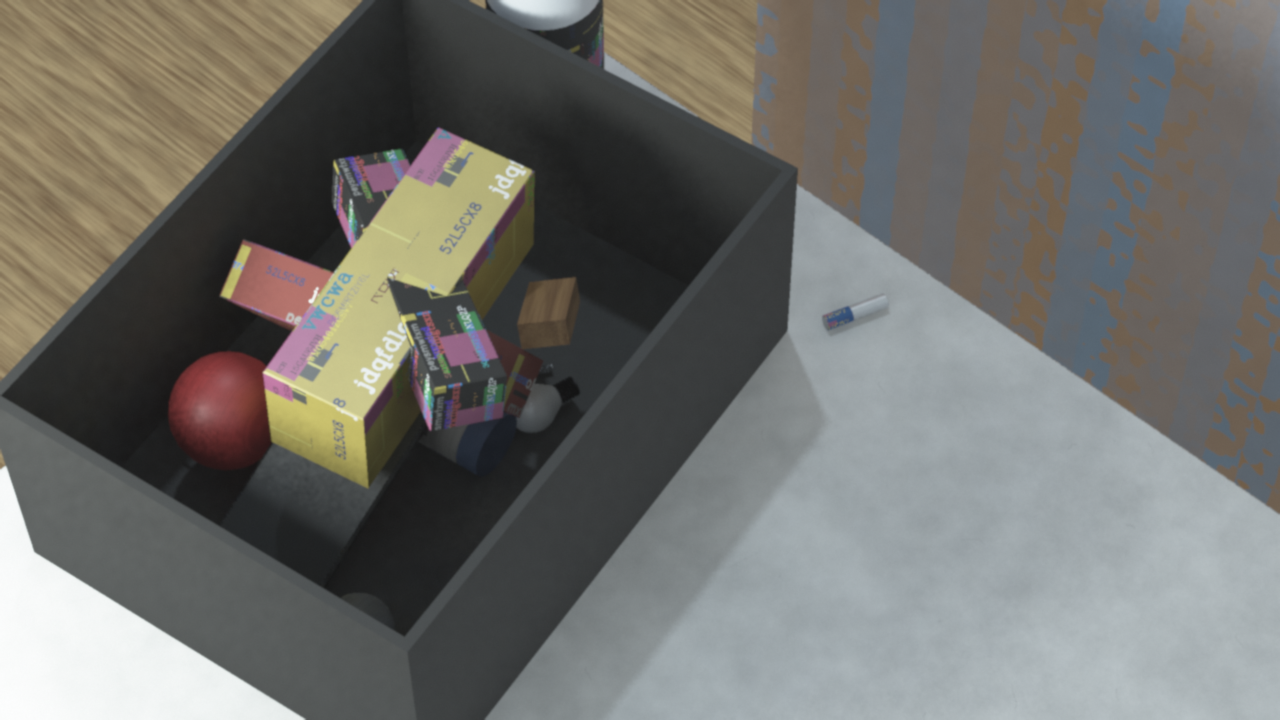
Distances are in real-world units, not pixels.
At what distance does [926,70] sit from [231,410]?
2.328 feet

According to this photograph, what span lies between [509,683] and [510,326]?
0.866ft

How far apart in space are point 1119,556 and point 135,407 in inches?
24.31

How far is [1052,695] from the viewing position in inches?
70.69

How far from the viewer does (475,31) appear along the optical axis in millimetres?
1895

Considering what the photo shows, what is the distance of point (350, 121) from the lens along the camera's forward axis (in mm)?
1937

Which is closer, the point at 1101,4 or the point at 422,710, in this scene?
the point at 422,710

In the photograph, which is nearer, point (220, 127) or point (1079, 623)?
point (1079, 623)

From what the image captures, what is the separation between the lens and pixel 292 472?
1826 mm

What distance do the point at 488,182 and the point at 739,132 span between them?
1308 mm

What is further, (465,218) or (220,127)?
(220,127)

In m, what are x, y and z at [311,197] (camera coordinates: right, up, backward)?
(-0.213, 0.105, -1.940)

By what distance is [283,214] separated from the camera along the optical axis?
1916mm

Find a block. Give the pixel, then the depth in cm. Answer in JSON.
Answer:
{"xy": [549, 313], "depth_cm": 181.2}

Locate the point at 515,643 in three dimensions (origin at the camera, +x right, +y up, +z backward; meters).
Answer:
(-0.074, -0.168, -1.770)

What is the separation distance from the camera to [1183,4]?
2.019m

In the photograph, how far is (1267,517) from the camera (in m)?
1.867

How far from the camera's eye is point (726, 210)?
6.154ft

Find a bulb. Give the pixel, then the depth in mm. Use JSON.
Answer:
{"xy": [545, 404], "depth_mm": 1880}
